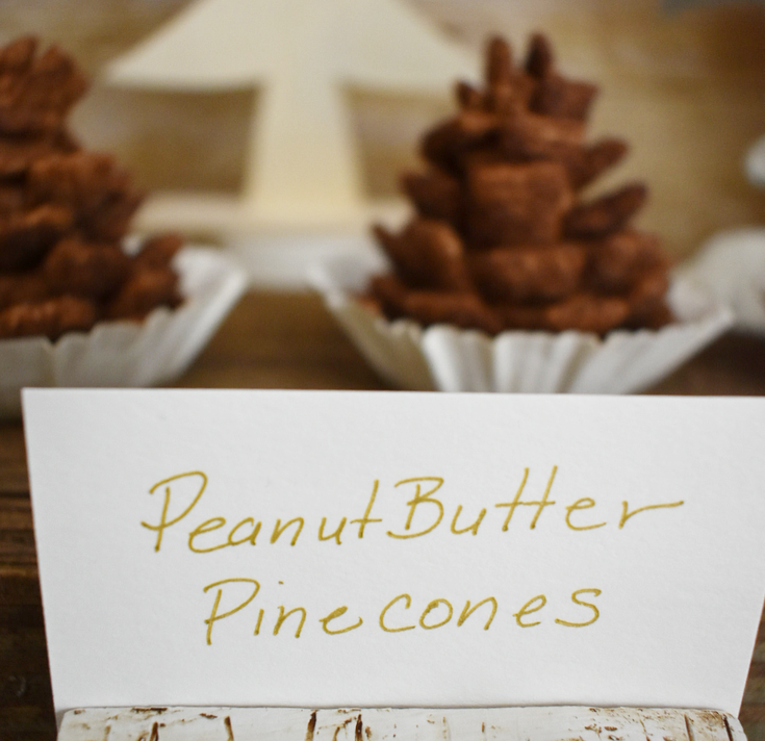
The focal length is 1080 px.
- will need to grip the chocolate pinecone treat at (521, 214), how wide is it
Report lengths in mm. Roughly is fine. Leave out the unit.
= 52
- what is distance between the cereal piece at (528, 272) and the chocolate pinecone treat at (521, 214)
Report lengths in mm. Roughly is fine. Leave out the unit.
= 11
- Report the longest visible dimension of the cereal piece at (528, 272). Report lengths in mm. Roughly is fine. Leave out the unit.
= 19
